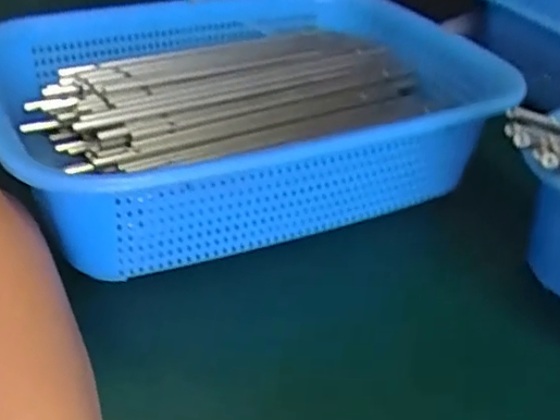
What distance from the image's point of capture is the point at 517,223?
0.359 meters

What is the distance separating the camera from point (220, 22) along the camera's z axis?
0.432 m

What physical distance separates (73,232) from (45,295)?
0.153ft

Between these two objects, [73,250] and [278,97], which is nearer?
[73,250]

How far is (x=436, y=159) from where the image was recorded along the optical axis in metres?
0.349

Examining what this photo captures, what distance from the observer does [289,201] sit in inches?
12.95

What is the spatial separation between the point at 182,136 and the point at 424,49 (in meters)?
0.161

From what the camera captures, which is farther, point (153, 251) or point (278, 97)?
point (278, 97)

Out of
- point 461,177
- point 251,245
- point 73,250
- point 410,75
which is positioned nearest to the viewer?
point 73,250

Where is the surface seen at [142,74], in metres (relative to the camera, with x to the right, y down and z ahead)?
(-0.084, -0.083, 0.395)

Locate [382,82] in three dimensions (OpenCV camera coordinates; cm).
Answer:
(6.7, -8.3, 43.0)

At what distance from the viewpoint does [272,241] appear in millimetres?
346

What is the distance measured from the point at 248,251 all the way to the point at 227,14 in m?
0.172

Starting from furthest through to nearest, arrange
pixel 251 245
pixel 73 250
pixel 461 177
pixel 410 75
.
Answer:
pixel 410 75
pixel 461 177
pixel 251 245
pixel 73 250

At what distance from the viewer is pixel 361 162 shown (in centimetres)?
32.8

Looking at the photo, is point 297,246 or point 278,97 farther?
point 278,97

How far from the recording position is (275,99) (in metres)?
0.401

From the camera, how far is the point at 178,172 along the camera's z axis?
10.51 inches

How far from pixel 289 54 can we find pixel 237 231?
0.509ft

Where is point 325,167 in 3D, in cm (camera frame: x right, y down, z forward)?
(2.2, -2.1, 32.0)

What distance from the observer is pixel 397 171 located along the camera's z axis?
0.350m

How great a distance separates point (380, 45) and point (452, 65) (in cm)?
5.9

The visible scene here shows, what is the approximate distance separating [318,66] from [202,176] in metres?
0.178
